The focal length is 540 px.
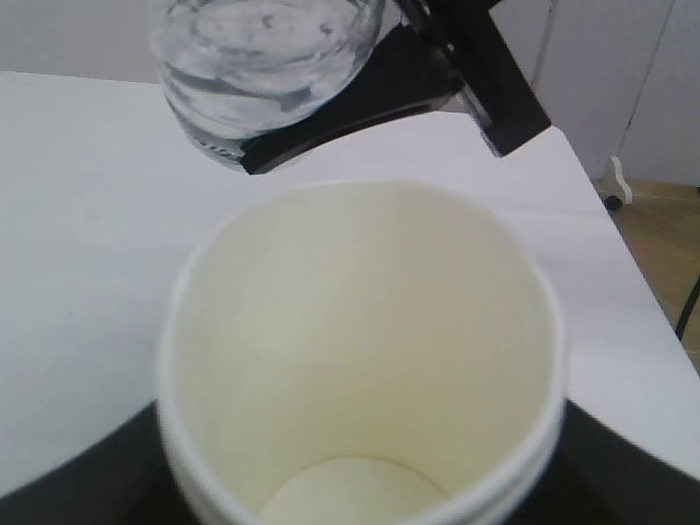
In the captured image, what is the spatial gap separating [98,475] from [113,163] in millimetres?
341

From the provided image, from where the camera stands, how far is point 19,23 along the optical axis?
0.54m

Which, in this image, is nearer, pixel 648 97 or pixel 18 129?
pixel 18 129

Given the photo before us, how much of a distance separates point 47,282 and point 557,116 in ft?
5.05

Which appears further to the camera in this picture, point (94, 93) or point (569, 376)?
point (94, 93)

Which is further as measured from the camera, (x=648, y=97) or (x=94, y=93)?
(x=648, y=97)

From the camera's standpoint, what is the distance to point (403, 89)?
0.17m

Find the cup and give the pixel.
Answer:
[361,362]

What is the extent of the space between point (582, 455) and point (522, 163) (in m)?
0.36

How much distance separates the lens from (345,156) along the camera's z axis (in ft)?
1.31

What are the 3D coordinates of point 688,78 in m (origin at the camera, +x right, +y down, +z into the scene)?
(0.935, -0.460, 1.499)

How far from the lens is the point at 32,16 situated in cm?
54.7

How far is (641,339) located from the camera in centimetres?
25.1

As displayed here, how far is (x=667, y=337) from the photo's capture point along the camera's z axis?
0.25m

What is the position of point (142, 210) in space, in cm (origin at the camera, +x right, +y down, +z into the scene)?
(-12.4, -2.0, 32.4)

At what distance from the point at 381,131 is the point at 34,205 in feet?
0.83

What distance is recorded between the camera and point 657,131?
1.60 m

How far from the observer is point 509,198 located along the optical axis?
0.36 m
